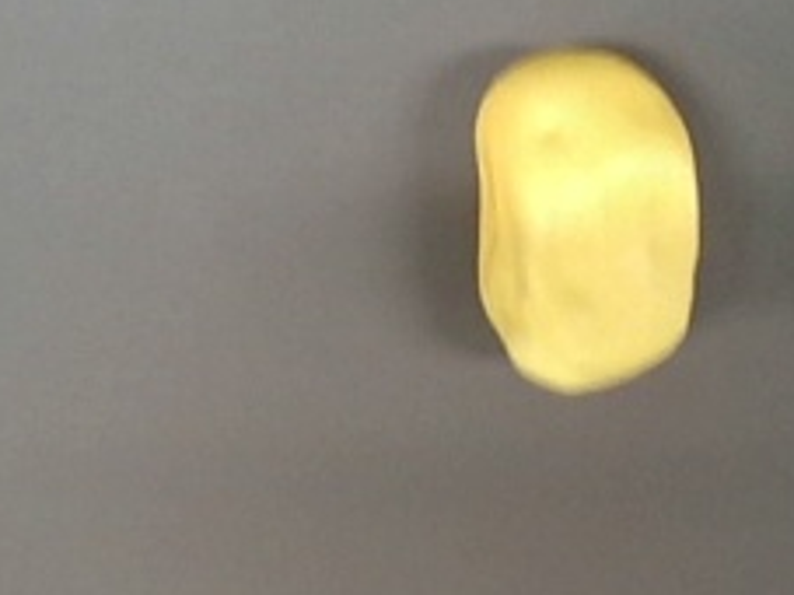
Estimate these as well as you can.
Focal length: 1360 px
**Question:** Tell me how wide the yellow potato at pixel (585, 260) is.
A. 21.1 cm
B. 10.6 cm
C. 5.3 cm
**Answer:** C

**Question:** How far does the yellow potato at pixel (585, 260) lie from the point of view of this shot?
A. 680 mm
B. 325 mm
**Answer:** B

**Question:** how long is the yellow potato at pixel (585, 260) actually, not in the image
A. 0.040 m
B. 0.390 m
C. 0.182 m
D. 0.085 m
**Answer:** D

